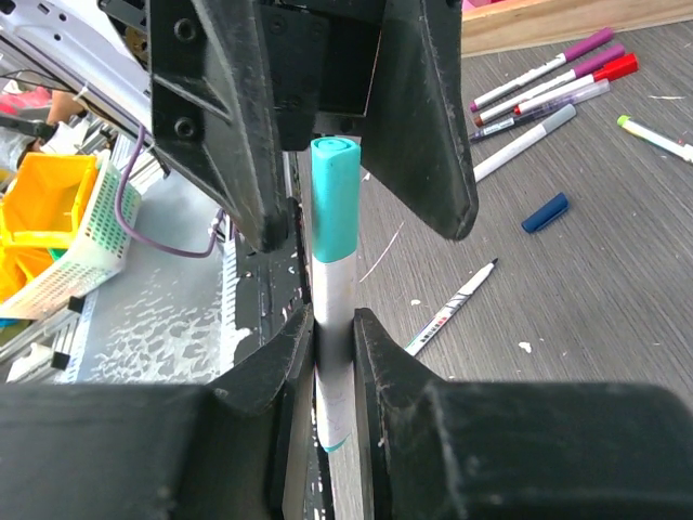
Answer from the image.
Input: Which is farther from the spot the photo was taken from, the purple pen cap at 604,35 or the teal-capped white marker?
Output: The purple pen cap
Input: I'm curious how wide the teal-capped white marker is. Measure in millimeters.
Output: 12 millimetres
